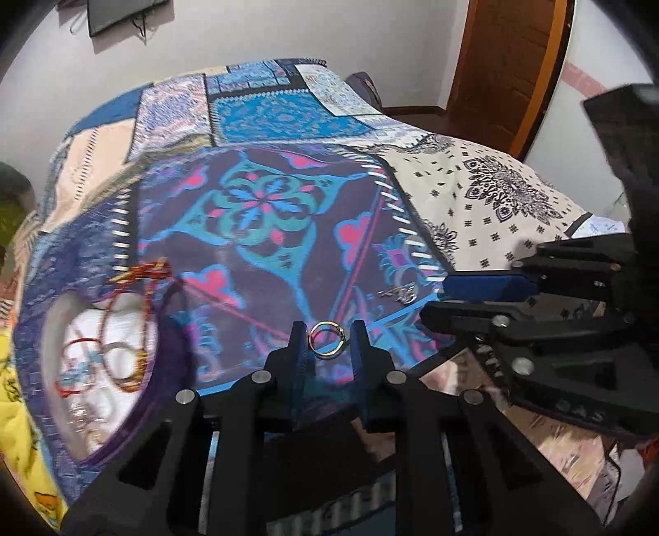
I'd like the distance from the camera to the point at x=250, y=377.
A. 0.225 metres B. 0.386 metres C. 0.131 metres D. 0.076 metres

D

what's the real distance the point at x=227, y=387 to the point at x=196, y=379

0.018 metres

Let me check the distance from the point at x=316, y=427 to the point at x=250, y=377.
A. 0.032 metres B. 0.052 metres

B

Measure the straight-line distance from the point at x=321, y=253 to the point at x=177, y=299.
A. 0.043 metres B. 0.092 metres

B

The point at x=321, y=253 nearer to the lens than the point at x=196, y=379?
A. No B. Yes

A

How far away from the viewer does the point at x=221, y=371 sit?
A. 0.115 metres B. 0.066 metres

A

Report the depth value at the point at x=227, y=387.
A. 0.206 metres B. 0.111 metres

B

